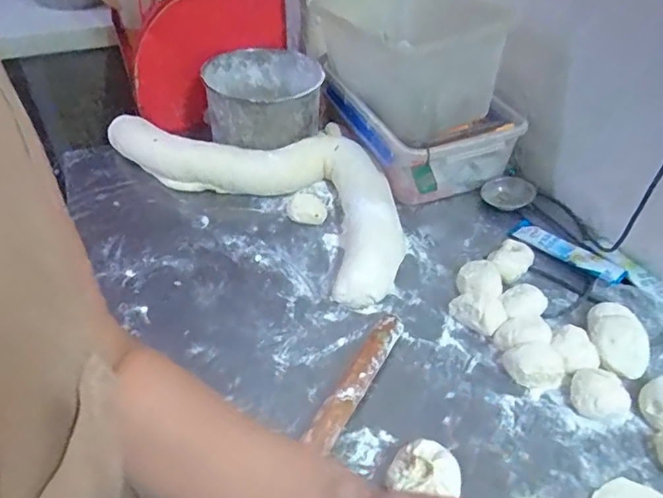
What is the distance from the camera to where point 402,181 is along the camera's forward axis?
83.5cm

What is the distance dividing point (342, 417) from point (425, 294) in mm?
253

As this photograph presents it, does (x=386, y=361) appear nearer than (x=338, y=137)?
Yes

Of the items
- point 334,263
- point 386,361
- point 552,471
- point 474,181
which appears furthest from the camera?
point 474,181

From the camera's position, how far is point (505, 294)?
2.315 ft

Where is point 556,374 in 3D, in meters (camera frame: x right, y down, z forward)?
(0.266, 0.149, 0.612)

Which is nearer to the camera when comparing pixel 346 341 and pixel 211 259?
pixel 346 341

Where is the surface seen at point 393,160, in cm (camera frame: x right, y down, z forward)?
(10.0, -14.2, 83.5)

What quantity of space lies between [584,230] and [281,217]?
19.46 inches

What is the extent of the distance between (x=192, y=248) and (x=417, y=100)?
0.46 metres

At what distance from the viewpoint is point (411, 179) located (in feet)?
2.68

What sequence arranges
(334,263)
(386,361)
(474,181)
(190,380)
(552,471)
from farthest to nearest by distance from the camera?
(474,181)
(334,263)
(386,361)
(552,471)
(190,380)

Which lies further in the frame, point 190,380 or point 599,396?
point 599,396

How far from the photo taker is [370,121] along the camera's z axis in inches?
34.52

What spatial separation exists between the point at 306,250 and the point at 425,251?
0.19 meters

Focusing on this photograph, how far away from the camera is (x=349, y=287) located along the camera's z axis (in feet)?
2.27

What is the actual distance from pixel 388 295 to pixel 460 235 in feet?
0.67

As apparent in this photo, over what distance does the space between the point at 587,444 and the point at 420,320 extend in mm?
241

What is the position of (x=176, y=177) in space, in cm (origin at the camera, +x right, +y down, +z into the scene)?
(-26.8, -12.4, 89.5)

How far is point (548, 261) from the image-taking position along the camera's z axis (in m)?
0.79

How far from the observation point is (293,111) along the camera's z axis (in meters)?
0.89

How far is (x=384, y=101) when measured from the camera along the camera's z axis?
99.0cm

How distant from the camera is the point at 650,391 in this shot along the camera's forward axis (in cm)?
59.7
